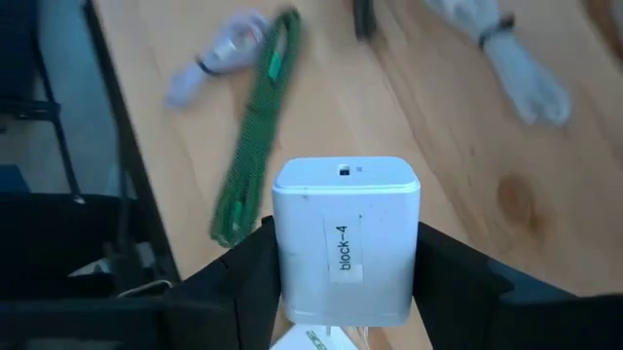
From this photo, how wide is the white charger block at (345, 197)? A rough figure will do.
37 mm or so.
